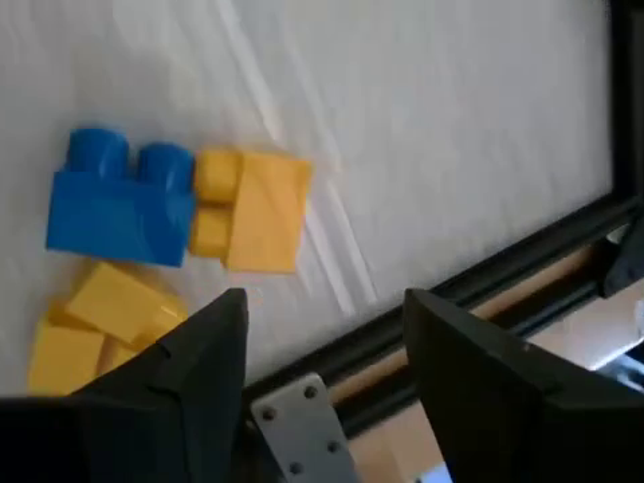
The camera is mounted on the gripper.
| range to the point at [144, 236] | 8.2 inches |
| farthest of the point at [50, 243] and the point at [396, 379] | the point at [396, 379] |
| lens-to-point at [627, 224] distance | 14.5 inches |
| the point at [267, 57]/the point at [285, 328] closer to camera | the point at [267, 57] |
